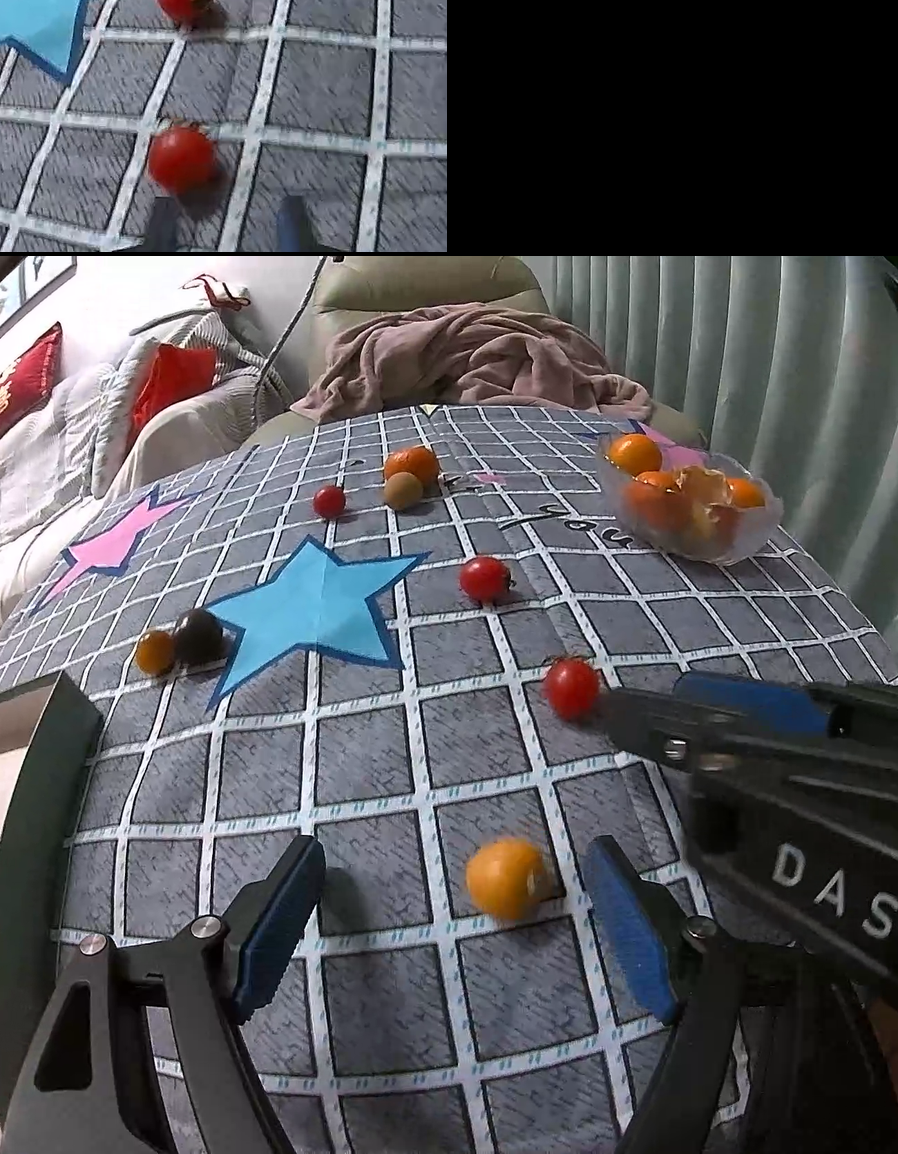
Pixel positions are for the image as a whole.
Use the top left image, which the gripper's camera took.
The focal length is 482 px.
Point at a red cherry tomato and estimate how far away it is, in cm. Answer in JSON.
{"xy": [183, 158], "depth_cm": 14.3}
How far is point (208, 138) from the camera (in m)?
0.159
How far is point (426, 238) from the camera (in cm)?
12.5
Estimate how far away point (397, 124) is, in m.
0.148
